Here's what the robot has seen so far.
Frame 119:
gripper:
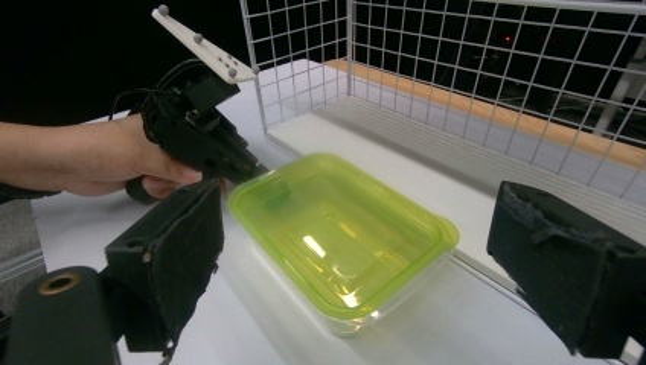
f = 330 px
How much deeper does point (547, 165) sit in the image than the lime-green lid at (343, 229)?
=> Approximately 0.067 m.
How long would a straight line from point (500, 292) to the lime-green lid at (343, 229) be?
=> Approximately 0.127 m.
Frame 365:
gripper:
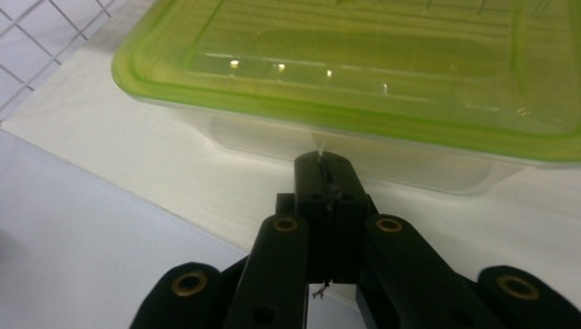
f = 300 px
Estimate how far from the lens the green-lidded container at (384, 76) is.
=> Approximately 0.161 m.
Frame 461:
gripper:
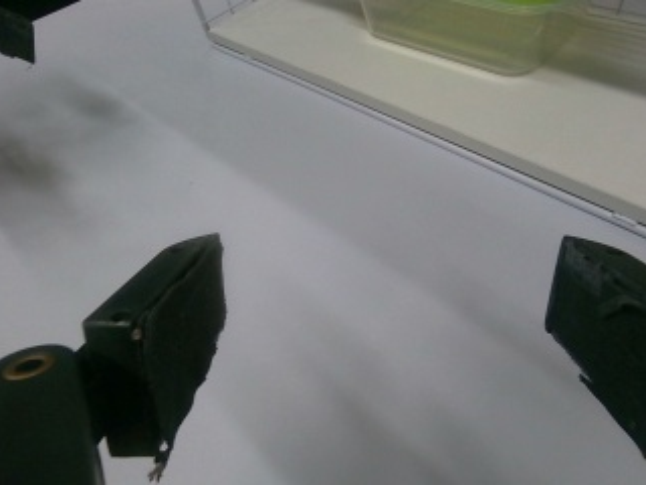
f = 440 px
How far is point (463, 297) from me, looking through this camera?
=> Approximately 0.192 m.
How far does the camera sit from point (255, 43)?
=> Approximately 0.338 m.
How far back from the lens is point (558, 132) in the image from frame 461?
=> Approximately 0.224 m.
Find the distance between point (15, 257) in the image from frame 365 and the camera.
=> Approximately 0.148 m.
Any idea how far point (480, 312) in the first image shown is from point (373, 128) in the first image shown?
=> Approximately 0.250 m.
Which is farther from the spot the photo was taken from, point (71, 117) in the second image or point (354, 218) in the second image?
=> Point (71, 117) in the second image.
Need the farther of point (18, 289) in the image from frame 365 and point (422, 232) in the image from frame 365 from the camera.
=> Point (18, 289) in the image from frame 365.
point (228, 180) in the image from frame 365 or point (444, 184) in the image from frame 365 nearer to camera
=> Point (444, 184) in the image from frame 365.
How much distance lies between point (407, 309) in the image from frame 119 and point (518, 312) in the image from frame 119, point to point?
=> Approximately 0.077 m.
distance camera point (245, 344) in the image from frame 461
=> Approximately 0.197 m.
